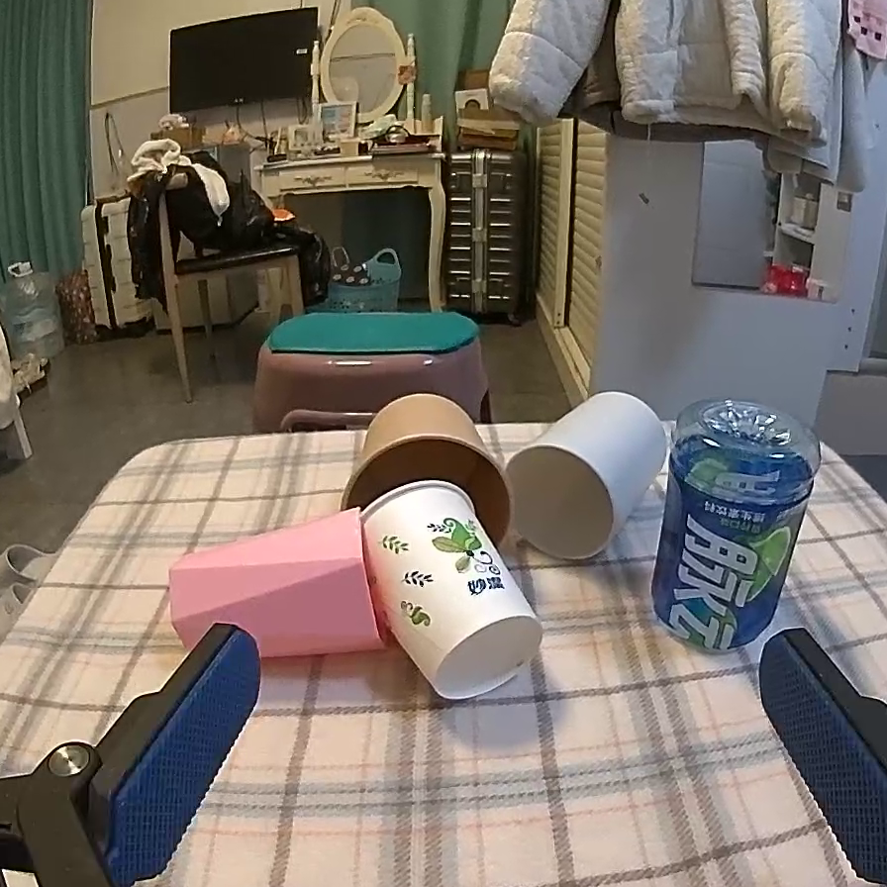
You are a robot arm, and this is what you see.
If the plain white cup near (577, 483) were nudged slightly to the left in the image, would the gap between it and the brown cup near (418, 439) in the photo shrink?
yes
To help someone find the plain white cup near (577, 483), should I tell them to look left of the brown cup near (418, 439) in the image?
no
